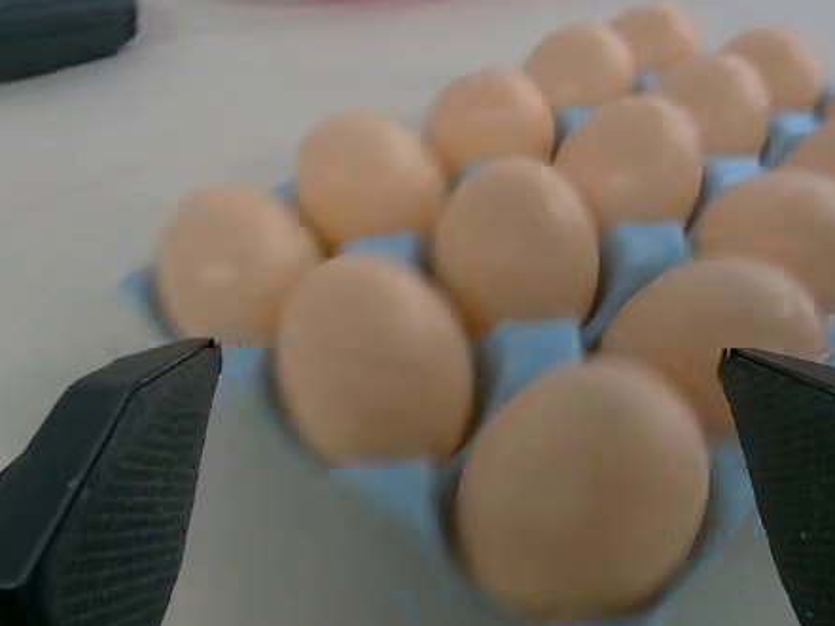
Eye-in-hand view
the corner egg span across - 4 cm
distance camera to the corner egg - 11 cm
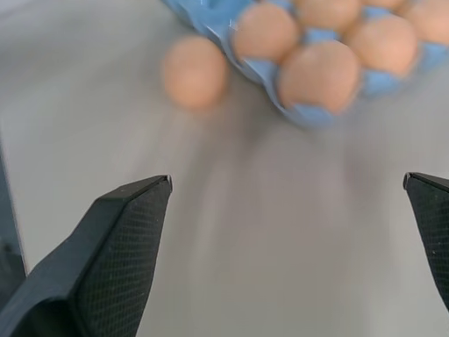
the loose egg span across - 4 cm
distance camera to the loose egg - 20 cm
